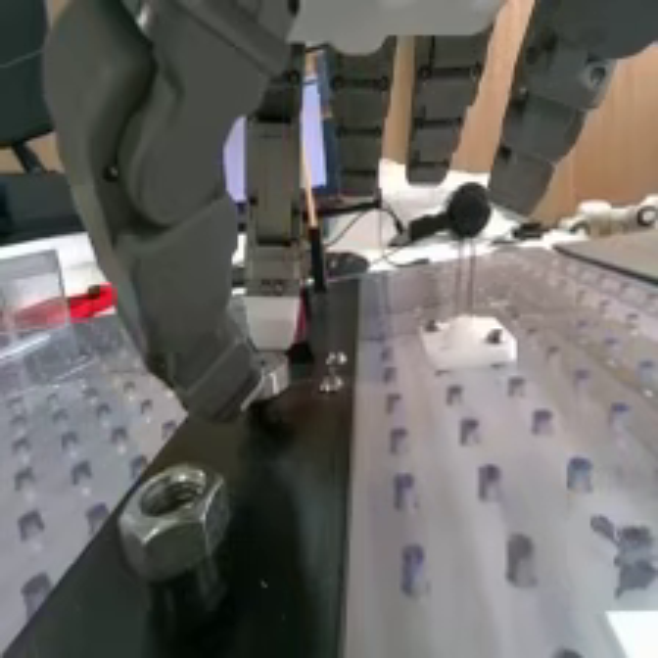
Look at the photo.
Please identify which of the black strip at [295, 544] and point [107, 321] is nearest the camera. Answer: the black strip at [295, 544]
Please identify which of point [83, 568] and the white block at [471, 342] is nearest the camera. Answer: point [83, 568]
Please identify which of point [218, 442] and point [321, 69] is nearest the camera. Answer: point [218, 442]
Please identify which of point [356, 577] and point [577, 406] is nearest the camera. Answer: point [356, 577]
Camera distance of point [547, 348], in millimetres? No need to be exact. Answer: 184 millimeters
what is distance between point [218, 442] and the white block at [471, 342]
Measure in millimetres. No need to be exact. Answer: 115 millimeters
